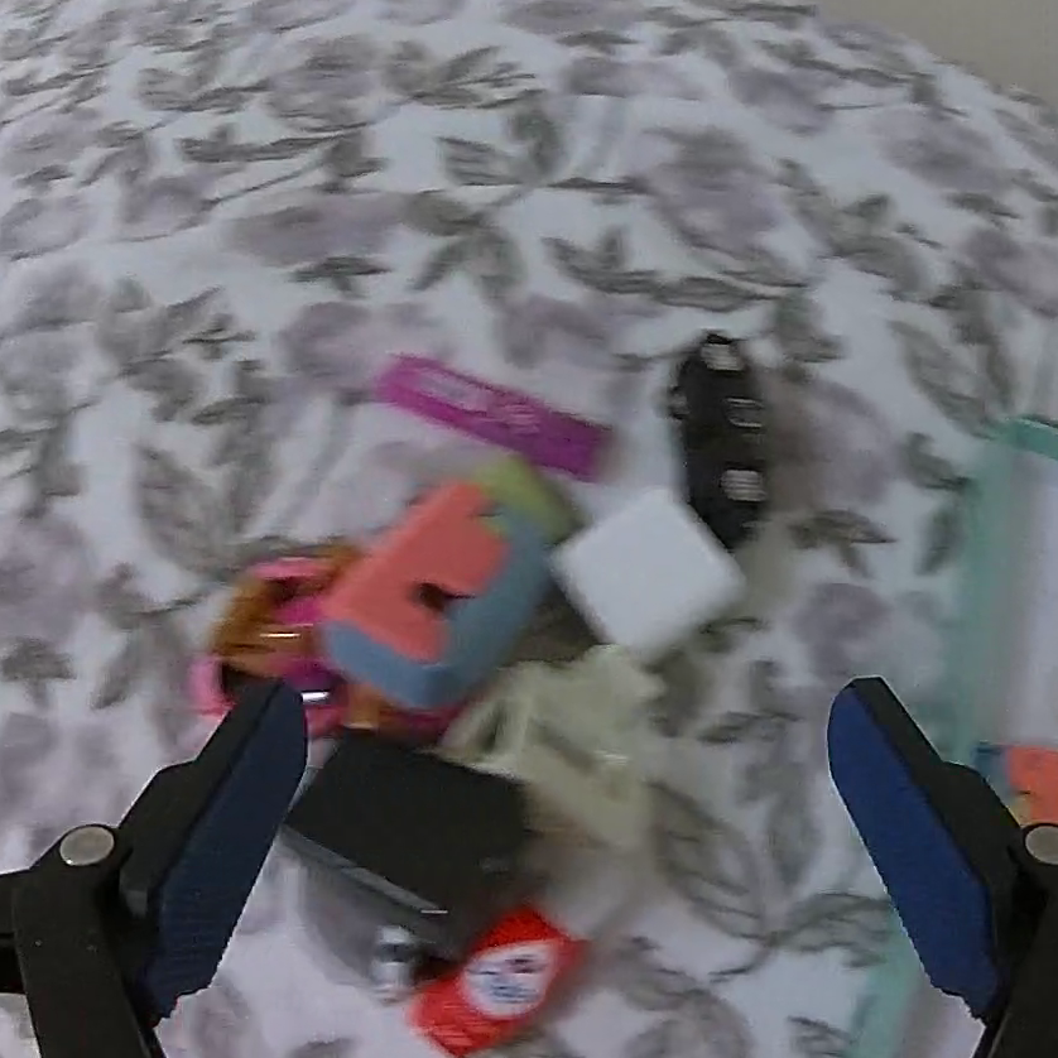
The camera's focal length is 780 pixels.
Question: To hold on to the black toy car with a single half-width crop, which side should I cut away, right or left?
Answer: left

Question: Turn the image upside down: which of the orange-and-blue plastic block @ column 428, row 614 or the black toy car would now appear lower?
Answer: the black toy car

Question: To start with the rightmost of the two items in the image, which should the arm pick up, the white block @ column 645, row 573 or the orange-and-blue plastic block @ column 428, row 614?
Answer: the white block

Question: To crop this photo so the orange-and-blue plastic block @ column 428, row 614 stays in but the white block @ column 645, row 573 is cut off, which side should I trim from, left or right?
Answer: right

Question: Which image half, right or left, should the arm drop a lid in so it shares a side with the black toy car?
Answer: right

